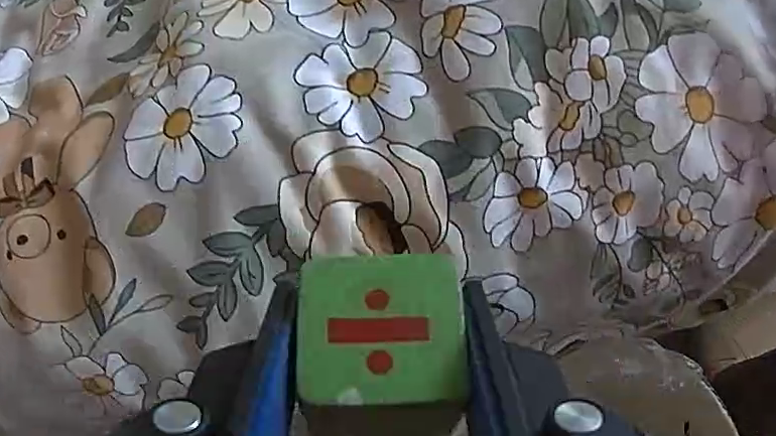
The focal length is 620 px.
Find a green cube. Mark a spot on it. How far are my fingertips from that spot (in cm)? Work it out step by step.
Where the fingertips would meet: at (383, 311), depth: about 13.1 cm
Green cube: at (379, 323), depth: about 10.7 cm
Ahead = object depth - fingertip depth = 10.7 - 13.1 = -2.4 cm
Right of the fingertips: about -0.1 cm
Down from the fingertips: about -0.4 cm
Total distance = sqrt(ahead^2 + right^2 + down^2) = sqrt((-2.4)^2 + (-0.1)^2 + (-0.4)^2) = 2.4 cm
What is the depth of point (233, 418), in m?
0.078
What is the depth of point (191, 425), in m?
0.074
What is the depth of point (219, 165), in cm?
28.2
